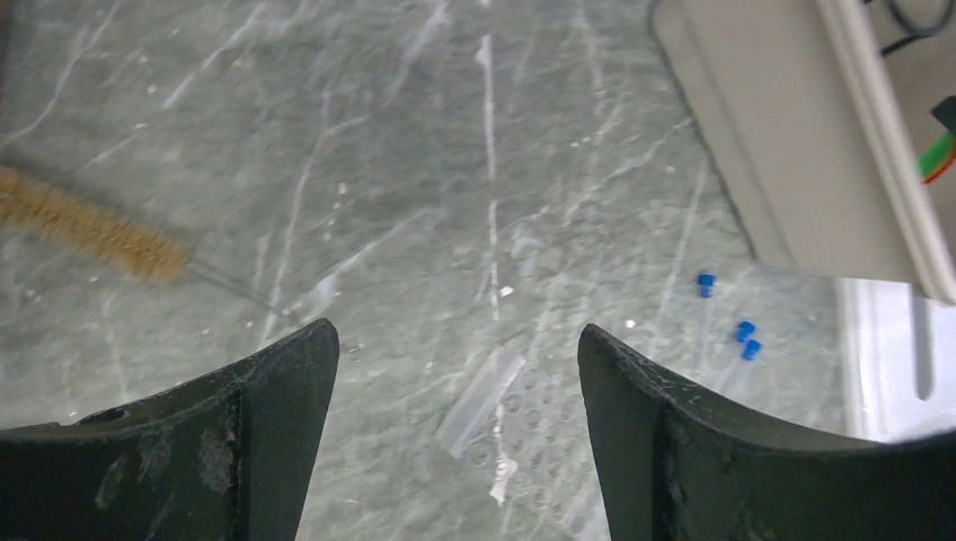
Scanning sideways across the image, starting from which edge, left or right, would the small round blue cap at (745,329) turn up sooner?

Right

If arms enter from the left and right edges of the photo and the nearer arm always does the grasp, should the left arm take the small round blue cap at (745,329)?

No

